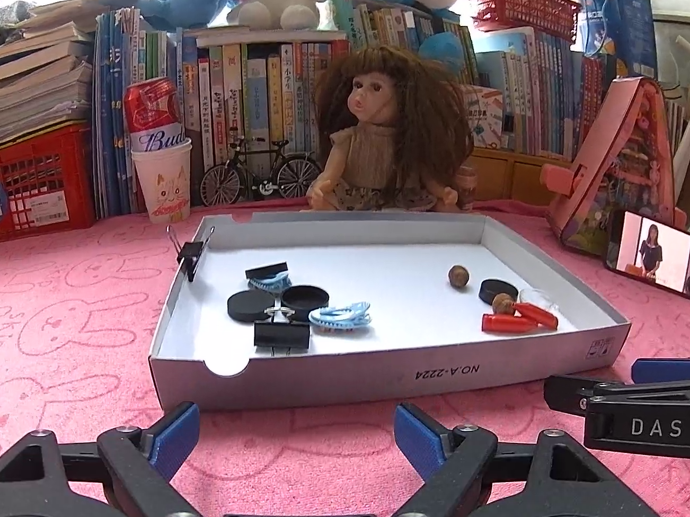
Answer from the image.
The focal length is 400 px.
Q1. The location of the small black binder clip near (188, 252): how do I move the brown hazelnut near (459, 276) there, using the camera's left/right, up/down and forward/back?
A1. 21.2 cm left, then 1.5 cm up, then 2.3 cm back

Q2. Which way, left or right, should the brown hazelnut be dragged across the image to reach the puck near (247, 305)?
A2. Left

Q3. Quick check: is the puck narrow enough for fingers that open to 7 cm?
A3. Yes

